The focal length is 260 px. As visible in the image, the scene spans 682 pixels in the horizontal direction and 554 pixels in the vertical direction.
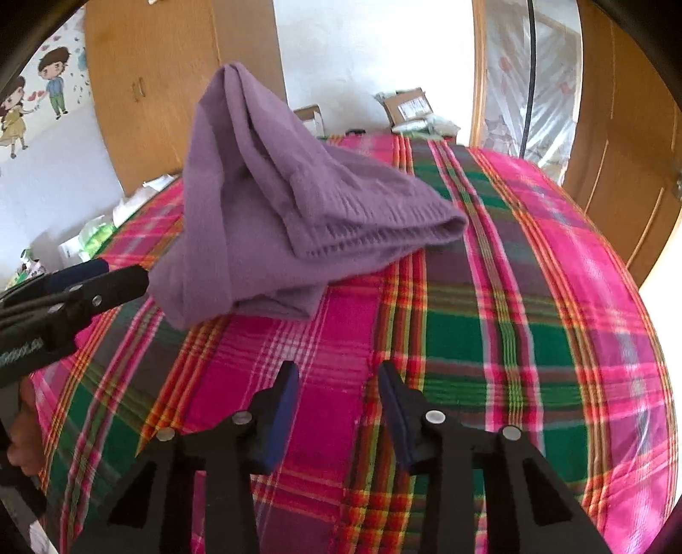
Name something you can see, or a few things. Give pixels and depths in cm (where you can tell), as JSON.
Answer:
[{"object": "wooden door", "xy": [631, 141]}, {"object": "ribbed hem", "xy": [375, 239], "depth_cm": 16.9}, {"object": "cardboard parcel", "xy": [409, 107], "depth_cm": 90.5}]

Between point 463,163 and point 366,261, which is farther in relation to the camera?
point 463,163

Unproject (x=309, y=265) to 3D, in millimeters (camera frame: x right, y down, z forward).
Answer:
(-17, -20, 152)

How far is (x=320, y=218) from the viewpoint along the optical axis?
0.450 ft

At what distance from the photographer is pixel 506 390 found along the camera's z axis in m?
0.12

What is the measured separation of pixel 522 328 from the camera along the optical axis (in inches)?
5.94

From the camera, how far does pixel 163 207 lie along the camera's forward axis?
0.34m

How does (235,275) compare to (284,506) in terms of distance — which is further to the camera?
(235,275)

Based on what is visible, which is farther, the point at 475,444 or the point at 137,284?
the point at 137,284

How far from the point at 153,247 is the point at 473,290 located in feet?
1.14

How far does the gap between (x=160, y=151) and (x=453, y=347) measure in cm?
126.1

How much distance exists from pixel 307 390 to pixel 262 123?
0.540 feet

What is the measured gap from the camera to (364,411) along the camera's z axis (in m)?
0.13

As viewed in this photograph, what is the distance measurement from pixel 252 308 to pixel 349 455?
114mm

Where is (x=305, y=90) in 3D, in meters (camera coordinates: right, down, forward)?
(-0.170, -1.089, 1.033)

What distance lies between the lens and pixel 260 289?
0.478ft

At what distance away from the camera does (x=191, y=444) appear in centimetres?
6.2

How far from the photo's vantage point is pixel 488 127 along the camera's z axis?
3.796 feet
